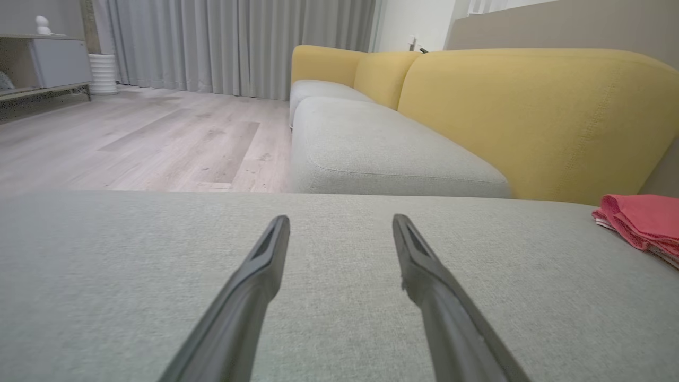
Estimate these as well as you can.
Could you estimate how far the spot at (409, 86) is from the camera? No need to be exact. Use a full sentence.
The spot at (409, 86) is at a depth of 1.39 m.
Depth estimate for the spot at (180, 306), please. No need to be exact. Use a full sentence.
The spot at (180, 306) is at a depth of 0.17 m.
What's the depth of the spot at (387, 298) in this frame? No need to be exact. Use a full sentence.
Seen from the camera, the spot at (387, 298) lies at a depth of 0.19 m.
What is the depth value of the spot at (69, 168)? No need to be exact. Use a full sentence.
Relative to the camera, the spot at (69, 168) sits at a depth of 1.06 m.
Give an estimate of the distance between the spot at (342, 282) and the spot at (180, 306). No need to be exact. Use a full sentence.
The spot at (342, 282) and the spot at (180, 306) are 0.11 m apart.
